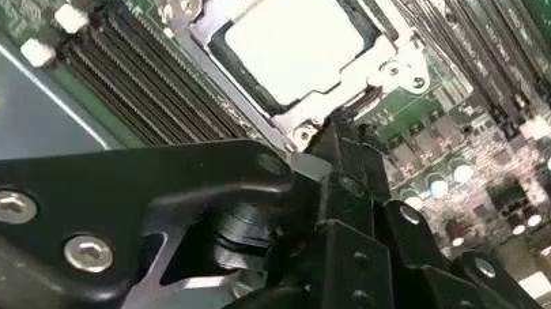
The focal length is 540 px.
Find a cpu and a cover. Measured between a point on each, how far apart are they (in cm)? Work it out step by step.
Cpu: pixel (295, 36), depth ≈ 20.6 cm
Cover: pixel (389, 59), depth ≈ 21.5 cm
Offset across the image ≈ 3.8 cm
Depth offset = 21.5 - 20.6 = 0.9 cm
Total distance = √(offset across the image² + depth offset²) = √(3.8² + 0.9²) = 3.9 cm
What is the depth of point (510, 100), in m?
0.222
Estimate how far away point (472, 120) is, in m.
0.232
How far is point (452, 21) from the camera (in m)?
0.210
